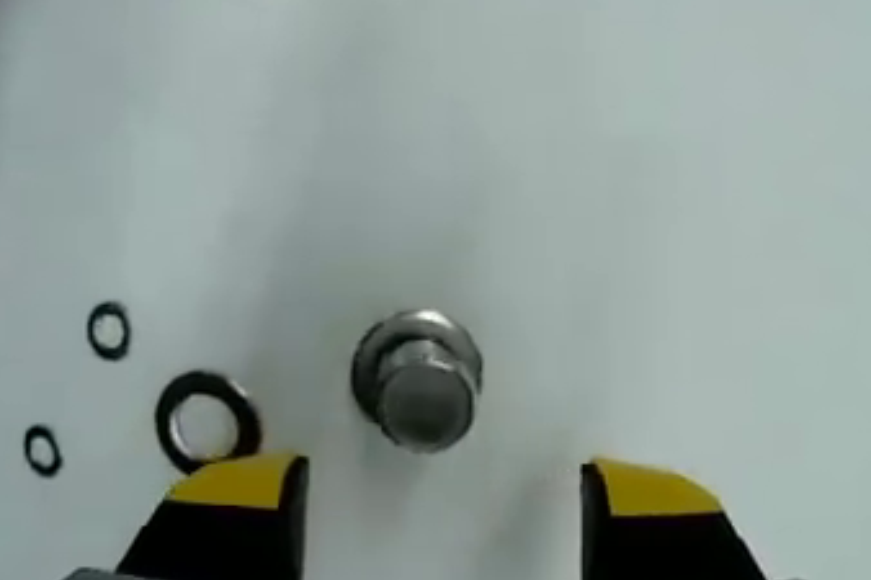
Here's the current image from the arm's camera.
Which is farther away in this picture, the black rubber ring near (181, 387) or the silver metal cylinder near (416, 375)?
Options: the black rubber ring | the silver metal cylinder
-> the black rubber ring
